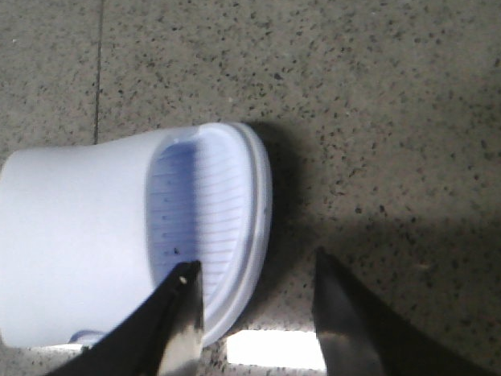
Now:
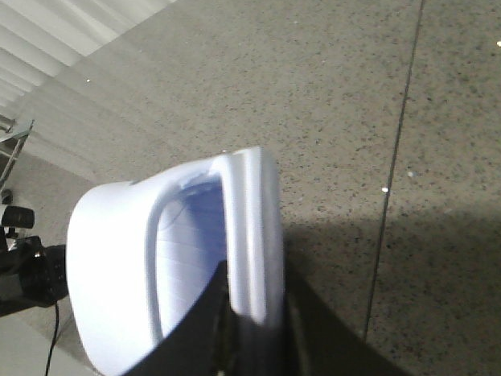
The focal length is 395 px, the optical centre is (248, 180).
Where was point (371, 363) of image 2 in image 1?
on the gripper
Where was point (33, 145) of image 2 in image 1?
out of view
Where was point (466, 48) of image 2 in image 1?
[151, 17]
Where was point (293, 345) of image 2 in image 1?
on the gripper
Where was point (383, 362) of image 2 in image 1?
on the gripper
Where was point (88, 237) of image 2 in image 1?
out of view
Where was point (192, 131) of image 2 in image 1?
out of view
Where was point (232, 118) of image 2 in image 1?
out of view
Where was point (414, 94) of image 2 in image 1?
[106, 85]
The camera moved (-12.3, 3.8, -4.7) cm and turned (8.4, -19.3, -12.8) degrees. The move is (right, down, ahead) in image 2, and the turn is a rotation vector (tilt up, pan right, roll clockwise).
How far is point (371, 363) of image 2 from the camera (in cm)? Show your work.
Match in image 1: it moves with the camera, so can't triangulate
Depth by eye: about 6.5 cm
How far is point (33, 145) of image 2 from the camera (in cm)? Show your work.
Match in image 1: out of view, so can't triangulate
Depth by eye: about 102.1 cm
